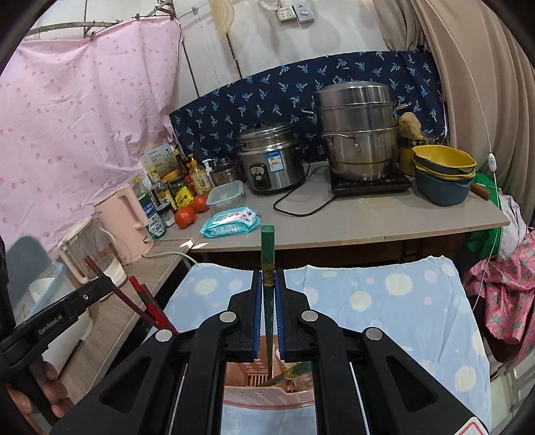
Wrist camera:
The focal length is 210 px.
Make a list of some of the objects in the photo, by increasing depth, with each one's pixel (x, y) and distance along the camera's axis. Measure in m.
1. pink plastic basket: [241, 390]; 0.160 m
2. stainless steel steamer pot: [352, 106]; 0.492 m
3. pink electric kettle: [121, 214]; 0.547 m
4. stainless steel steamer pot: [370, 155]; 0.558 m
5. black induction cooker: [397, 182]; 0.577 m
6. blue wet wipes pack: [242, 220]; 0.633 m
7. silver rice cooker: [270, 156]; 0.730 m
8. clear plastic container: [224, 197]; 0.756 m
9. red tomato: [185, 216]; 0.765 m
10. red tomato: [199, 205]; 0.839 m

